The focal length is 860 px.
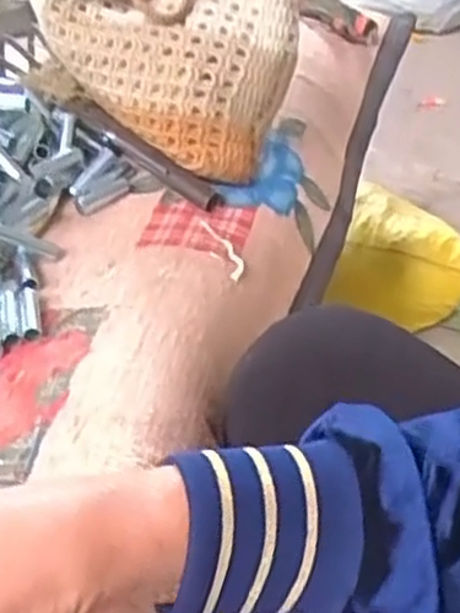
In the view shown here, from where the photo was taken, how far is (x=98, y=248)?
60.0cm

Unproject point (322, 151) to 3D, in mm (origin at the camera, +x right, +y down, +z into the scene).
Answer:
(77, -127, 732)

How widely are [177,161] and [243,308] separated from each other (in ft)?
0.446

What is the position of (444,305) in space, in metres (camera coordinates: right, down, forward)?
(0.321, 0.000, 1.280)

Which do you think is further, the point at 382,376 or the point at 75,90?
the point at 75,90

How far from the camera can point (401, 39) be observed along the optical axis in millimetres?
952

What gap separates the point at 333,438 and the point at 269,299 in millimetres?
296

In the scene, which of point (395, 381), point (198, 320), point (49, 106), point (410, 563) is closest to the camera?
point (410, 563)

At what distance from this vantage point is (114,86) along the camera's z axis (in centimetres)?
65.1

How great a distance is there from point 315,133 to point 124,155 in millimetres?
169

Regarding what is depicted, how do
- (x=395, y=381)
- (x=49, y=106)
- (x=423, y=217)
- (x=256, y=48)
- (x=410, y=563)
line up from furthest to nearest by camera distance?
(x=423, y=217) > (x=49, y=106) > (x=256, y=48) > (x=395, y=381) > (x=410, y=563)

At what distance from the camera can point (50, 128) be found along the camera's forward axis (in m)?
0.684

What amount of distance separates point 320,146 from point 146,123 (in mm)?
160

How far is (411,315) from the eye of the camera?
4.207 feet

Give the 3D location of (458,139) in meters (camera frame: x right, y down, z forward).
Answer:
(0.483, -0.349, 1.854)

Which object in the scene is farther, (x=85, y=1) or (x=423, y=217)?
(x=423, y=217)

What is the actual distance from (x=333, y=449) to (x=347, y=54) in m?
0.651

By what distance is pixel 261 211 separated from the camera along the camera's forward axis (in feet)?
2.060

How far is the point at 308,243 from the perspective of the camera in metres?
0.677

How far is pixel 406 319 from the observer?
1.287 meters

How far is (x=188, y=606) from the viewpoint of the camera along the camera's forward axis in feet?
0.977

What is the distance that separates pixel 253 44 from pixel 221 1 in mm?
38

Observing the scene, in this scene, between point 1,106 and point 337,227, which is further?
point 337,227
